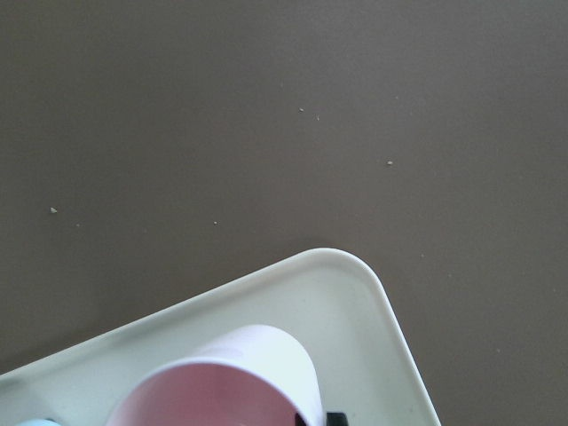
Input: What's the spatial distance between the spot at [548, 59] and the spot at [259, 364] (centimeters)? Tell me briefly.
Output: The distance is about 23.6 cm.
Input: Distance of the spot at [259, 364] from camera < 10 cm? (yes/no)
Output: No
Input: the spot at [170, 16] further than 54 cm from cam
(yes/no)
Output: No
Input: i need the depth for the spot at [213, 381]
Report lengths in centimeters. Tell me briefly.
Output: Its depth is about 22.3 cm.
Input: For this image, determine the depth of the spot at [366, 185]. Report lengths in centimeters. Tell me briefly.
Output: Roughly 24.5 cm.
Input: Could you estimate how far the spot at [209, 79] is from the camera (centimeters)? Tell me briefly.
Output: Close to 25.8 cm.
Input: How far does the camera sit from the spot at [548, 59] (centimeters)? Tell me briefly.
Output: It's 23.8 cm away.
